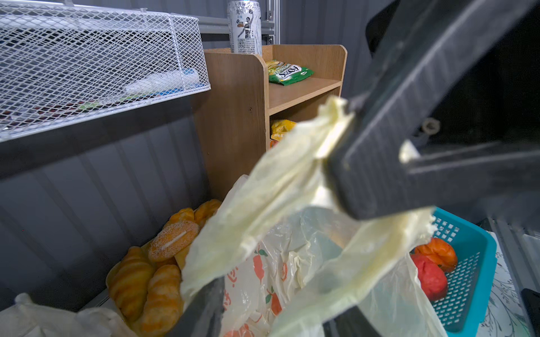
Q: If a spotlight crossed the photo starting at the left edge, would it light the turquoise basket at (x=460, y=309) before or after lighting the centre? Return JSON.
A: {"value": "after"}
Q: Suppose the image is mirrored so that its left and right trade places. Is the plastic bag at (x=104, y=322) then on the right or left side? Return JSON.
A: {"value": "right"}
